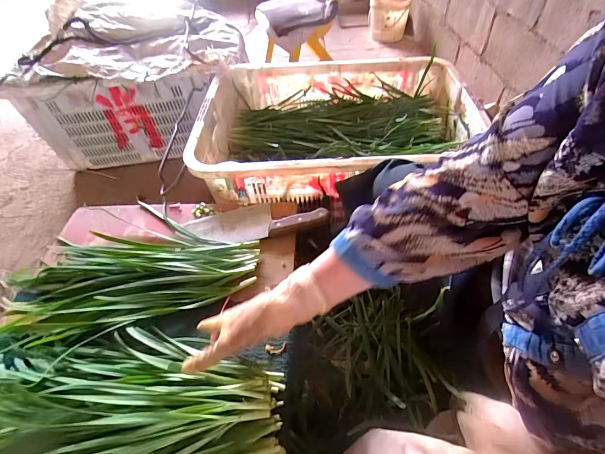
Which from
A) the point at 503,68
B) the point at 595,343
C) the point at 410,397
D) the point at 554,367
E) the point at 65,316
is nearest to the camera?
the point at 595,343

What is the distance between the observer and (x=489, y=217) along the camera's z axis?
308 mm

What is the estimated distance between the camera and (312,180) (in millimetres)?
759

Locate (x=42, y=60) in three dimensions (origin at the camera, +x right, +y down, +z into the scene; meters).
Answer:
(-0.820, -0.529, 1.077)

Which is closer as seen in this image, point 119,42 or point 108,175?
point 119,42

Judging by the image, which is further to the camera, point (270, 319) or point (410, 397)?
point (410, 397)

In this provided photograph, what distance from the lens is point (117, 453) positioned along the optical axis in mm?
397

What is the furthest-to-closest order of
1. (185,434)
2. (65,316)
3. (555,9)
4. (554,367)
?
(555,9) → (65,316) → (185,434) → (554,367)

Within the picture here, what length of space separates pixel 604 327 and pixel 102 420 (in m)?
0.50

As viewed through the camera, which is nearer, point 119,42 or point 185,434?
point 185,434

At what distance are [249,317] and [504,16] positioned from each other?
159.3cm

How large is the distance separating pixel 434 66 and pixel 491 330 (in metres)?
0.85

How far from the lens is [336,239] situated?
390mm

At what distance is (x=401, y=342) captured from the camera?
0.65m

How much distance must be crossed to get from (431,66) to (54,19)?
1.45m

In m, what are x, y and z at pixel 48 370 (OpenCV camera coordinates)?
(-0.361, 0.202, 0.511)

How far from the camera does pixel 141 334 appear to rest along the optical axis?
53.0cm

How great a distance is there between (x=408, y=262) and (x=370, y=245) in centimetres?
4.4

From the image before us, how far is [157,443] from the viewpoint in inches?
15.54

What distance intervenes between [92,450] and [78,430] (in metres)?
0.03

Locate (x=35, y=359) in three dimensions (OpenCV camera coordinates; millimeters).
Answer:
(-393, 193, 530)

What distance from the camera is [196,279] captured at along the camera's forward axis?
0.59 m

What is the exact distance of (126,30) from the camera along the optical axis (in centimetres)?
122.7
